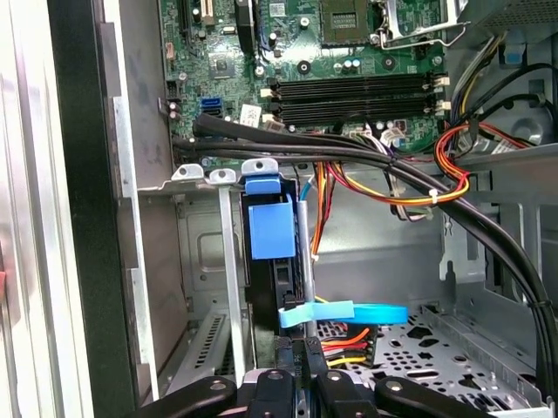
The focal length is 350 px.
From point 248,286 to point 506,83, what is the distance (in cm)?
28.1

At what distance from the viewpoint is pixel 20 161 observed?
0.313 m

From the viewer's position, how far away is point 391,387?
4.07 inches

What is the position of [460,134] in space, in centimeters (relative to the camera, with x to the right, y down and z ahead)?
(15.1, -6.5, 28.5)

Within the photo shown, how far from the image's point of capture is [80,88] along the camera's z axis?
0.143 metres

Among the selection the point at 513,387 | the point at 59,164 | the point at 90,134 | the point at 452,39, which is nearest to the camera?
the point at 90,134

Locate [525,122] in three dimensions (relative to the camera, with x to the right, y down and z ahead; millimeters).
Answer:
(230, -85, 319)

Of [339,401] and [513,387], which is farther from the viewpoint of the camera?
[513,387]

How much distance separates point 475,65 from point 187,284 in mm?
321

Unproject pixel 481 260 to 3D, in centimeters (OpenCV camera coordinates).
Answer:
(16.0, 3.8, 27.0)

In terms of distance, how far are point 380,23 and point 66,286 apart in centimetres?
37.3

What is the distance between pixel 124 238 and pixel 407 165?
188 millimetres

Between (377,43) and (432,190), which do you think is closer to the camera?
(432,190)

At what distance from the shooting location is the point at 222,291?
32.1cm

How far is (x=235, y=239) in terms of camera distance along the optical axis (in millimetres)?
174

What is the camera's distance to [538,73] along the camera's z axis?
31.5cm

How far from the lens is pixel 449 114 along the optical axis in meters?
0.304

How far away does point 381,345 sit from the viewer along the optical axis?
0.873 ft

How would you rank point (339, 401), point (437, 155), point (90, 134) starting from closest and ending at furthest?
1. point (339, 401)
2. point (90, 134)
3. point (437, 155)

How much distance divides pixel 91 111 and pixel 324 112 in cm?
19.6

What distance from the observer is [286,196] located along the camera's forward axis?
0.573 feet

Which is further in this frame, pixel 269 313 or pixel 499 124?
pixel 499 124

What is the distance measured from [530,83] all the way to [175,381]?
38.4 cm
